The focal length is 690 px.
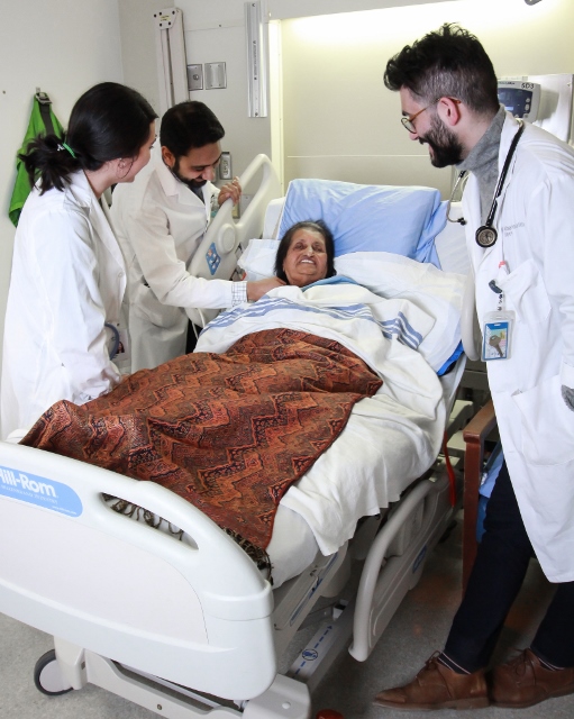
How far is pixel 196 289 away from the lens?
267 cm

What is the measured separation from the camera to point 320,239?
2.79 m

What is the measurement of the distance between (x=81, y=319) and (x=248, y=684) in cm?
102

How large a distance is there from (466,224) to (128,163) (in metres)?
0.95

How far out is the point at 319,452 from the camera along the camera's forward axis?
66.9 inches

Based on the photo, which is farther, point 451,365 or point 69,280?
point 451,365

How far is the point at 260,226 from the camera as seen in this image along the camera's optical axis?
3225 mm

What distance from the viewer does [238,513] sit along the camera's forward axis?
1.46 metres

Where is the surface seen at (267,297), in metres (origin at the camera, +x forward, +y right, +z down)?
(2.60, -0.07, -0.23)

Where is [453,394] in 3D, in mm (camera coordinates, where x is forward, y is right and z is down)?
(2277, 546, 116)

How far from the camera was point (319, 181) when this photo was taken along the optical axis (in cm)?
304

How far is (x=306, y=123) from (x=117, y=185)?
1.21 meters

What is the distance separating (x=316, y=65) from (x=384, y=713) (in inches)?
114

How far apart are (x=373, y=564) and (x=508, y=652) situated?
2.25 feet

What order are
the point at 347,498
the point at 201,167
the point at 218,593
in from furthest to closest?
the point at 201,167
the point at 347,498
the point at 218,593

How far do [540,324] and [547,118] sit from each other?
64.7 inches

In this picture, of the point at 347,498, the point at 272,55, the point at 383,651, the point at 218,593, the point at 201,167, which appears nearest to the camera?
the point at 218,593

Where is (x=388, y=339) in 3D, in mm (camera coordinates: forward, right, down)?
(2334, 341, -66)

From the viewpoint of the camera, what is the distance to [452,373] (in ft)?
7.68

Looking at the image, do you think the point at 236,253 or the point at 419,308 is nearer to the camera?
the point at 419,308

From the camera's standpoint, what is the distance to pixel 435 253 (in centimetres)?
271

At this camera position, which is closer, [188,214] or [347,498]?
[347,498]

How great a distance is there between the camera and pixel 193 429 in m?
1.70
